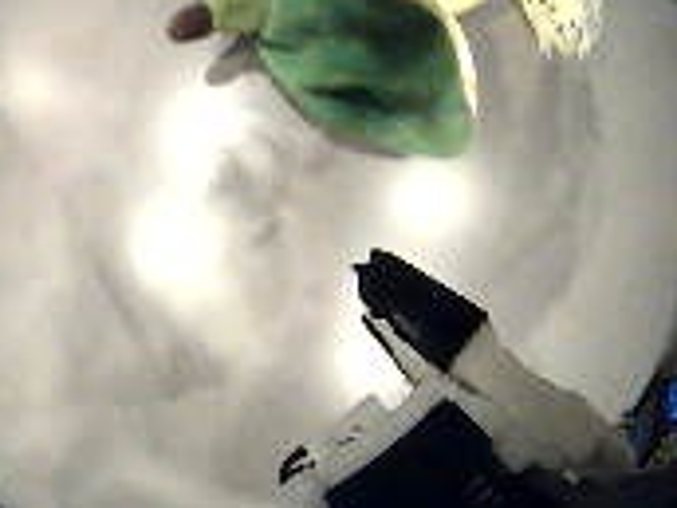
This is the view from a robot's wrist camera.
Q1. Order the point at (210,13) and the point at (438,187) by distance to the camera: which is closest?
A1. The point at (210,13).

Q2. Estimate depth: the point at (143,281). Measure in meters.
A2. 0.125 m.

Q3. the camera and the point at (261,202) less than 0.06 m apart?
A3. Nope.

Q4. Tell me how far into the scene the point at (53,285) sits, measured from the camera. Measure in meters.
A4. 0.114 m.

